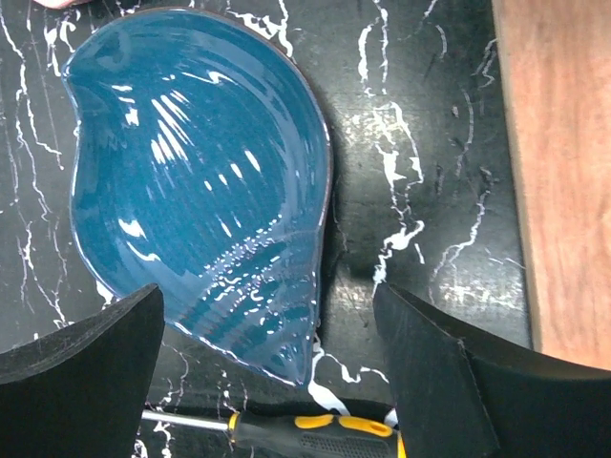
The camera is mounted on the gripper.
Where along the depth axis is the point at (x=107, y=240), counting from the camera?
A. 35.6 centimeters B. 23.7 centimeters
B. 23.7 centimeters
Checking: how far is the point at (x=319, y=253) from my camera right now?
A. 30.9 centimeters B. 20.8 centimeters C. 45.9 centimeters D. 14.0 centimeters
B. 20.8 centimeters
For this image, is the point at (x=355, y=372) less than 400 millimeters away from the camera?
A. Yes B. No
A. Yes
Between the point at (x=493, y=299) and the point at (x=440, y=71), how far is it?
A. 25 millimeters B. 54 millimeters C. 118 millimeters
C. 118 millimeters
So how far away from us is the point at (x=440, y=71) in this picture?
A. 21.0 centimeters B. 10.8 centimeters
A. 21.0 centimeters
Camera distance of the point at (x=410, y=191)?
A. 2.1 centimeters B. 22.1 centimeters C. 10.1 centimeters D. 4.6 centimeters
B. 22.1 centimeters
